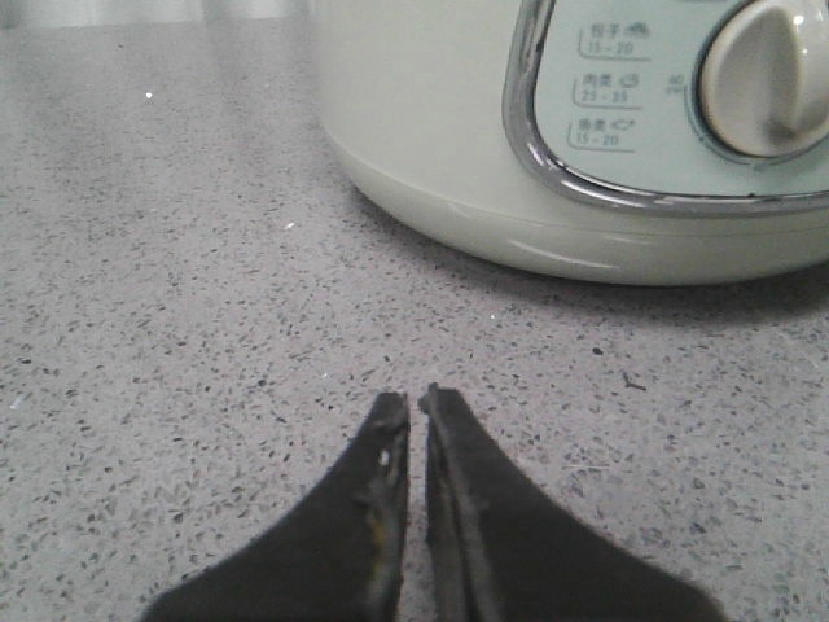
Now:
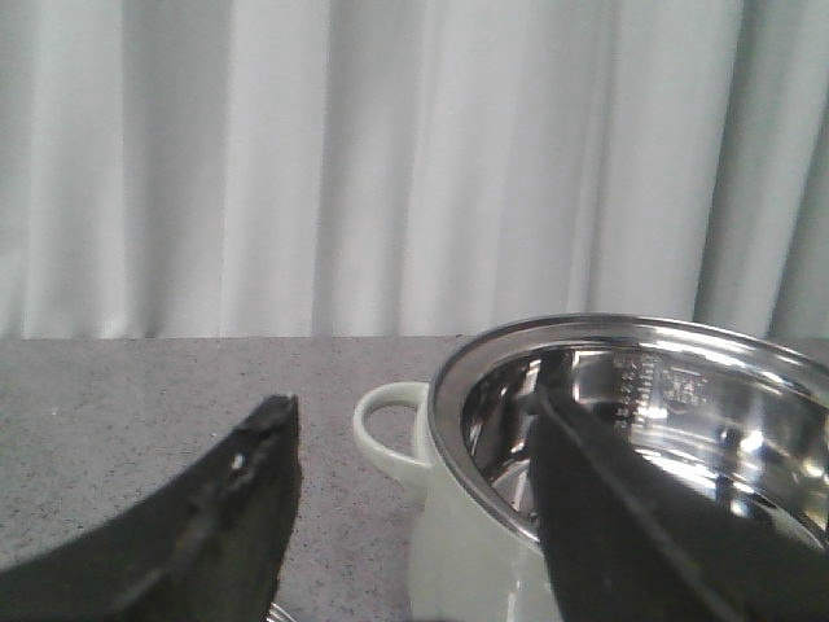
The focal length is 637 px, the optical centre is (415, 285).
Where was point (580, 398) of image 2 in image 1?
out of view
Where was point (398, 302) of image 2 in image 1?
out of view
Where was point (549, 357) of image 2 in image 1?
out of view
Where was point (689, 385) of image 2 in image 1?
out of view
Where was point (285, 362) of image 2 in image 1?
[172, 35]
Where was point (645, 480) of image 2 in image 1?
on the gripper
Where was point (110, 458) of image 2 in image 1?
out of view
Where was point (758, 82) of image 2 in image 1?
out of view
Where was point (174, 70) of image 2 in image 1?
out of view
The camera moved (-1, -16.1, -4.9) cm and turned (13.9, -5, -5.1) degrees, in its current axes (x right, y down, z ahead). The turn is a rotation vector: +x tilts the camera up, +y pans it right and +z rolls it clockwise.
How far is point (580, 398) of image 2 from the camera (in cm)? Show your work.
In image 1: out of view, so can't triangulate
Depth ≈ 41.8 cm
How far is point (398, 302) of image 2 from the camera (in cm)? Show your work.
In image 1: out of view, so can't triangulate
Depth ≈ 69.2 cm
